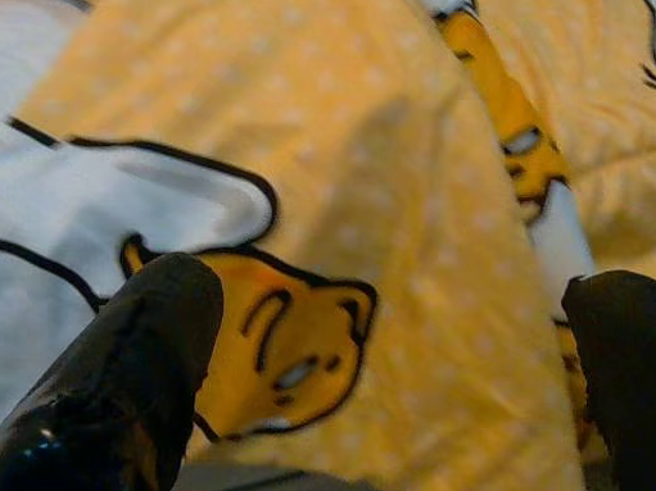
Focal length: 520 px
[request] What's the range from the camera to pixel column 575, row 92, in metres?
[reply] Estimated at 0.353 m.
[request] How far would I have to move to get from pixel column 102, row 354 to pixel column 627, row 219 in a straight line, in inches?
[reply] I'd say 14.0 in.
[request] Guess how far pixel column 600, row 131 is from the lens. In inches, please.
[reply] Roughly 13.2 in.
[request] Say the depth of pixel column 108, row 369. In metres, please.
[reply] 0.065 m, roughly.
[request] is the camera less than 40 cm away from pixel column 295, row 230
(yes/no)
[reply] Yes.
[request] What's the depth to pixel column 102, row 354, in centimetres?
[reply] Roughly 6.7 cm.
